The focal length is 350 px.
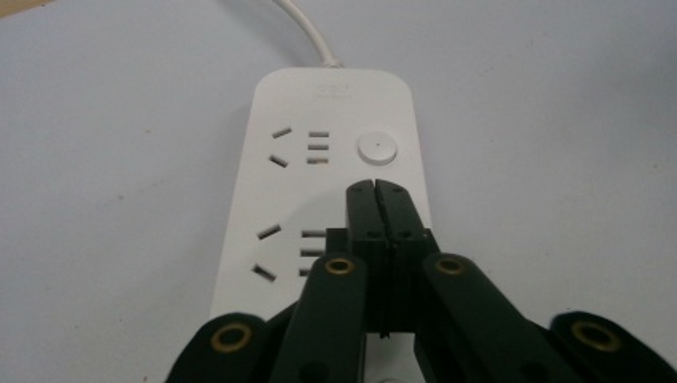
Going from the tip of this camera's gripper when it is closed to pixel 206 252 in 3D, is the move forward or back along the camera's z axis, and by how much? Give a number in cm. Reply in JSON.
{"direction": "forward", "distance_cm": 2.6}

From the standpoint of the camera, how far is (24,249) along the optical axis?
13.8 centimetres

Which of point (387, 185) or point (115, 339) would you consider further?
point (115, 339)

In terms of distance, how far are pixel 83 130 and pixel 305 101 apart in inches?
4.64

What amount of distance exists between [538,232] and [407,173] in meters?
0.069

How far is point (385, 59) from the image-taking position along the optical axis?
0.207 m

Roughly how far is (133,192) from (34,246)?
41mm

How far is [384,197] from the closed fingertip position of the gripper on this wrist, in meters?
0.022

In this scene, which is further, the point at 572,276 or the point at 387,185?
the point at 572,276

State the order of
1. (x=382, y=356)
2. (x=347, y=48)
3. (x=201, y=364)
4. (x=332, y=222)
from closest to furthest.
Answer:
(x=201, y=364)
(x=382, y=356)
(x=332, y=222)
(x=347, y=48)

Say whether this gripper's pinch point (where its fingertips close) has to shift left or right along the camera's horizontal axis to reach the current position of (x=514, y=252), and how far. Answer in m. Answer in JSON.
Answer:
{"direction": "right", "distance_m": 0.063}

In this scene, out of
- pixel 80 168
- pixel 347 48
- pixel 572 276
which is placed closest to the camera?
pixel 572 276

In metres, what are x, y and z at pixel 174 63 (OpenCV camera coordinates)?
(-0.095, -0.075, 0.200)

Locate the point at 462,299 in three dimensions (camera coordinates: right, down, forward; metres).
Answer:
(0.022, 0.019, 0.061)

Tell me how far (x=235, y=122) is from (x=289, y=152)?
63 millimetres

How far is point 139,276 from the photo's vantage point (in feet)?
0.437

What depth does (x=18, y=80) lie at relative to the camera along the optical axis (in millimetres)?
190

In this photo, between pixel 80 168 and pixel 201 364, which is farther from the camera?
pixel 80 168

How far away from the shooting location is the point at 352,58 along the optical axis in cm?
20.7

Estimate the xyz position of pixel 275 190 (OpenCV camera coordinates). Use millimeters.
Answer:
(-22, 0, 120)

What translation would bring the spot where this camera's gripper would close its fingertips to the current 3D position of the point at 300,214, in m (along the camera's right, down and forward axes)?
(-0.022, 0.000, 0.002)

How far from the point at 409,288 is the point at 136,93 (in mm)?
183

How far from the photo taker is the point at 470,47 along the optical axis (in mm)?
216

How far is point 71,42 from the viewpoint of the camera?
0.209 meters

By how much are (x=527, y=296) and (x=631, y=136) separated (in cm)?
11.5

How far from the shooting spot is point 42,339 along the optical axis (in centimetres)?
12.1

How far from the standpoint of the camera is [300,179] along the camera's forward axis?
123 millimetres
